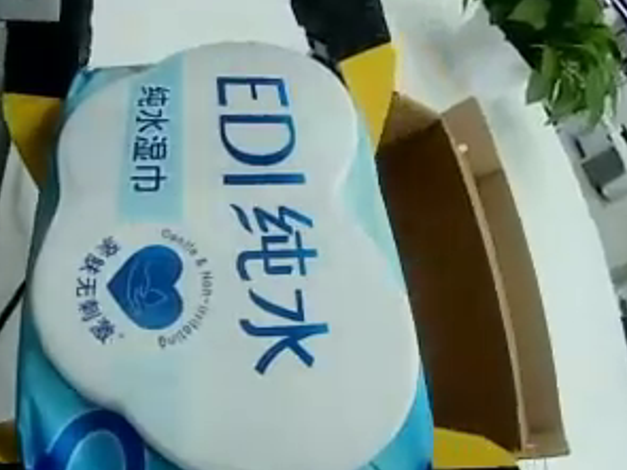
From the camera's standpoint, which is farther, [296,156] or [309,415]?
[296,156]

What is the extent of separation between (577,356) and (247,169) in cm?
72.8

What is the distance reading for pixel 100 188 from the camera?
81 millimetres

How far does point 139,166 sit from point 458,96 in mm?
701

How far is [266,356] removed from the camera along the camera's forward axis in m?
0.072

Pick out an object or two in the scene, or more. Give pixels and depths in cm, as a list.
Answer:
- pack (222, 294): 7.5 cm
- open brown cardboard shoe box (477, 262): 33.3 cm
- potted plant (540, 7): 52.5 cm

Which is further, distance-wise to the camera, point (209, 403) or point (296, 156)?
point (296, 156)

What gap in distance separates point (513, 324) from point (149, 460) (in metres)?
0.443

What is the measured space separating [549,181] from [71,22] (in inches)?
37.15

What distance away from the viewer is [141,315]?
7.0cm

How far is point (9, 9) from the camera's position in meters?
0.086

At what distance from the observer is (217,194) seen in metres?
0.086

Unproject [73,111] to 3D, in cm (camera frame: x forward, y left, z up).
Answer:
(9.1, 5.5, 2.9)

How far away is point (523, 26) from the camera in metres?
0.583

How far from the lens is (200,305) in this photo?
0.073 meters

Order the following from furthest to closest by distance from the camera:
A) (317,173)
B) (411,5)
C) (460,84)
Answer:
(411,5), (460,84), (317,173)

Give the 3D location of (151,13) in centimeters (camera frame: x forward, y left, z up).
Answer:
(34.9, 13.6, 20.1)

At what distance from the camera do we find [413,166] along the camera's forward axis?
0.393m
